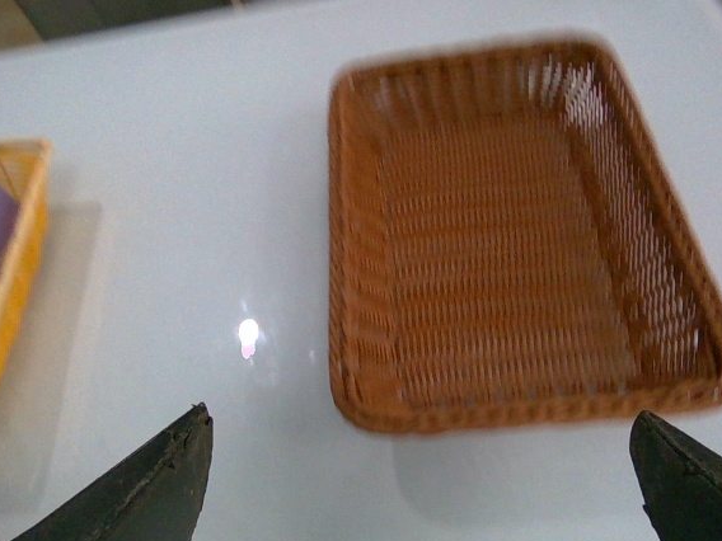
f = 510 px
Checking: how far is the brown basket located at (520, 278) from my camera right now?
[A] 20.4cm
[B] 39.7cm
[B] 39.7cm
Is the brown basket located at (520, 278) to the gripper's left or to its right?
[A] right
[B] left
[A] right
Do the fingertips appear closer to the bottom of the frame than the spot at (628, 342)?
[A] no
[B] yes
[B] yes
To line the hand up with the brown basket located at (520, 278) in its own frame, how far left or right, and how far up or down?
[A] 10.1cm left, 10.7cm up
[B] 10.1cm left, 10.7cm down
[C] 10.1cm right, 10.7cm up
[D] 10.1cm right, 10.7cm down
[D] 10.1cm right, 10.7cm down
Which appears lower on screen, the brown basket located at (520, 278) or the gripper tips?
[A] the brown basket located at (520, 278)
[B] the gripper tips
[B] the gripper tips
